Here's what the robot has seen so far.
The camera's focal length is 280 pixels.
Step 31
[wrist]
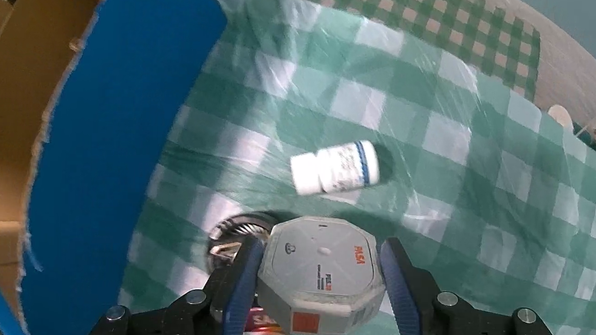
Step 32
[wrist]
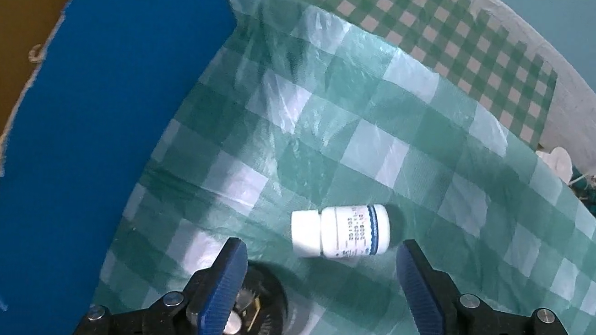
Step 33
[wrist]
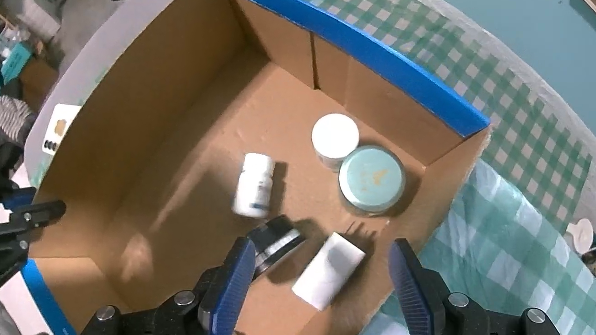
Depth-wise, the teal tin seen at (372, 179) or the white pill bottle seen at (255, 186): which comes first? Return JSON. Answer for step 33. {"result": "teal tin"}
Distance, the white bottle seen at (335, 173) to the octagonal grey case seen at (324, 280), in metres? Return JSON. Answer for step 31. {"result_m": 0.071}
